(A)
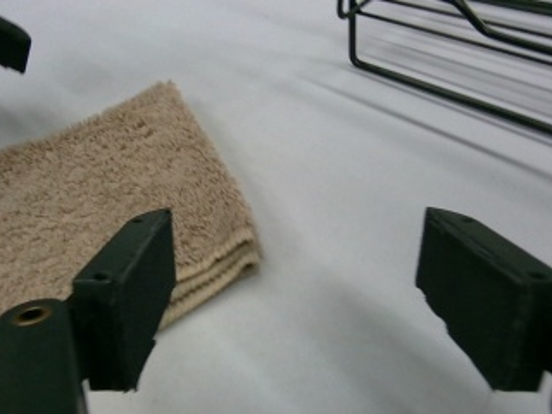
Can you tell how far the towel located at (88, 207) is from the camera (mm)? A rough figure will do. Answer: approximately 162 mm
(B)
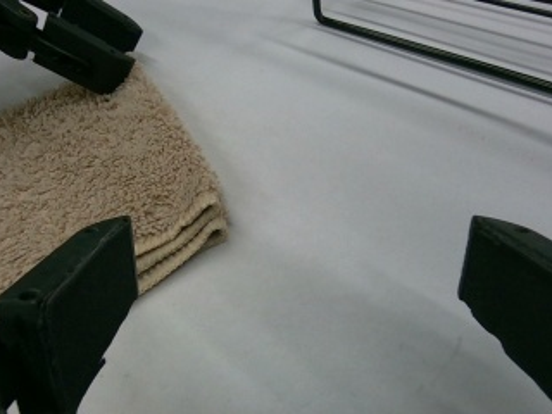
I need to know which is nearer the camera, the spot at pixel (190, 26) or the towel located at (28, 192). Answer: the towel located at (28, 192)
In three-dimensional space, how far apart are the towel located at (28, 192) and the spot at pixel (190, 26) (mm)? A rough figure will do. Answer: approximately 144 mm
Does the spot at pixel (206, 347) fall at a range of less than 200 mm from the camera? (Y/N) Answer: Y
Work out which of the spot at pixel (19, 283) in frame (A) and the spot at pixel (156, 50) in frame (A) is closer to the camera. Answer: the spot at pixel (19, 283) in frame (A)
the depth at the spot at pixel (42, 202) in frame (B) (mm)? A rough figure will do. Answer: approximately 154 mm
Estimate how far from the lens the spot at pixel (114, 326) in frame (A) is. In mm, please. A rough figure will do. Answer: approximately 64 mm
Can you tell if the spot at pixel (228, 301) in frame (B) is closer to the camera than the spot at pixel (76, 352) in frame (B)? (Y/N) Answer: N
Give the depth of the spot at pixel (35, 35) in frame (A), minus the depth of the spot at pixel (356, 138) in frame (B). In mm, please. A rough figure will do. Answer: 156 mm
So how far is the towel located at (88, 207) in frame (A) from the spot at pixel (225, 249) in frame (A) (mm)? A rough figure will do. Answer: approximately 65 mm
